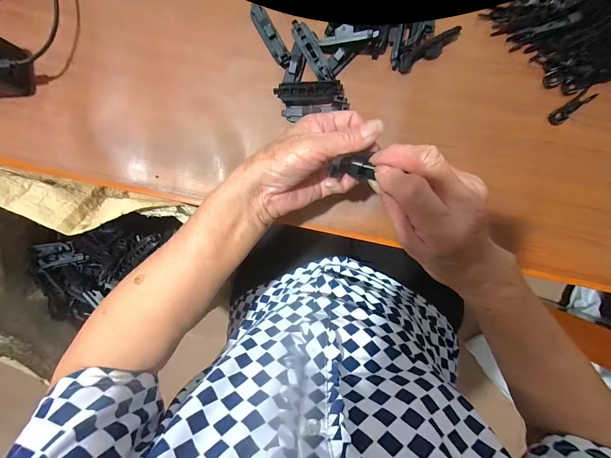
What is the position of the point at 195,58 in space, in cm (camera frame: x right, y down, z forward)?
(-13.3, -20.6, 33.5)

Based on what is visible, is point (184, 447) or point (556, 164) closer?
point (184, 447)

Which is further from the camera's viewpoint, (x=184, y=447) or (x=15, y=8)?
(x=15, y=8)

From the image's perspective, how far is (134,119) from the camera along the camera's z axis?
326 millimetres

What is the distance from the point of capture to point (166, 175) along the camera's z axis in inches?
13.09

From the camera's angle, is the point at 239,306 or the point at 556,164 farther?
the point at 239,306

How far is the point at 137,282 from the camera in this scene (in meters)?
0.23

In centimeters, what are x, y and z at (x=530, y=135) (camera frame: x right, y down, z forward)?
(25.7, -10.7, 31.9)

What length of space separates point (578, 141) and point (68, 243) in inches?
28.56

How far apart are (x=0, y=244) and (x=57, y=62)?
0.959ft

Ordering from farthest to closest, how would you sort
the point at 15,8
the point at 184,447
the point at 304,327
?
the point at 15,8 > the point at 304,327 > the point at 184,447

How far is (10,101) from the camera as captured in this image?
32.4 centimetres

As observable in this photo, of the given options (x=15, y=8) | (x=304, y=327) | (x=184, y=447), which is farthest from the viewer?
(x=15, y=8)

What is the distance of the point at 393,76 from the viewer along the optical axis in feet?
1.05

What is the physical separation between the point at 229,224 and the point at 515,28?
0.37m

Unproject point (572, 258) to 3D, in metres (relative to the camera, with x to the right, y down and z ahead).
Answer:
(0.322, 0.035, 0.337)

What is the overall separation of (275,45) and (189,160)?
0.16 meters

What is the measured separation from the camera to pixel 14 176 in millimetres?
336

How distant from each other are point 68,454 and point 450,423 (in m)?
0.27

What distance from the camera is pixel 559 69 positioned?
30.4cm

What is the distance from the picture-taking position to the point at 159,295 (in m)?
0.23

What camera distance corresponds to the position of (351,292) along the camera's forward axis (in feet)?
1.18

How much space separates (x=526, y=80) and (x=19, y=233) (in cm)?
73.5
